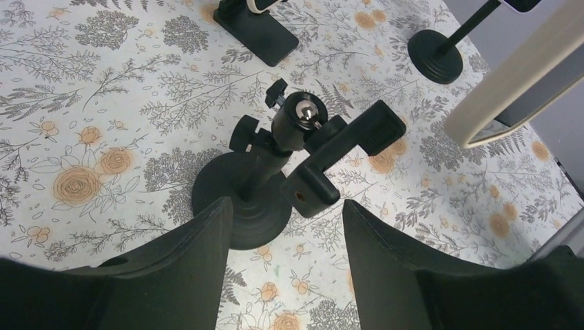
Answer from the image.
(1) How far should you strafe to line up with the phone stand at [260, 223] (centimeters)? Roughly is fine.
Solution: 3 cm to the left.
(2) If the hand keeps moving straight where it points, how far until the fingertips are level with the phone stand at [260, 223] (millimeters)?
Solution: ~77 mm.
